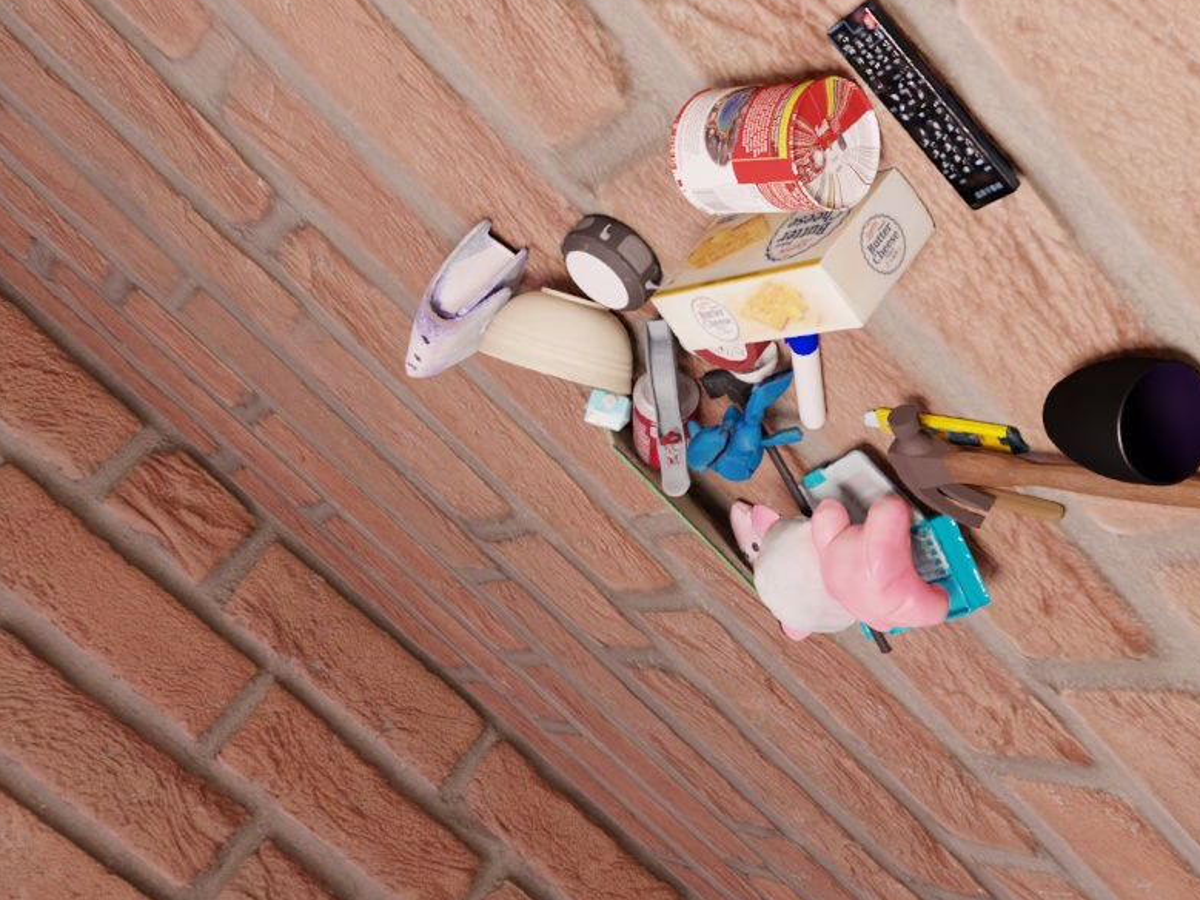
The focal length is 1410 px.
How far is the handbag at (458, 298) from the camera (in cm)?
139.8
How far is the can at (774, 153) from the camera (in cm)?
95.2
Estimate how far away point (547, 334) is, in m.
1.30
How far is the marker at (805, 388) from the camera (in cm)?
121.1
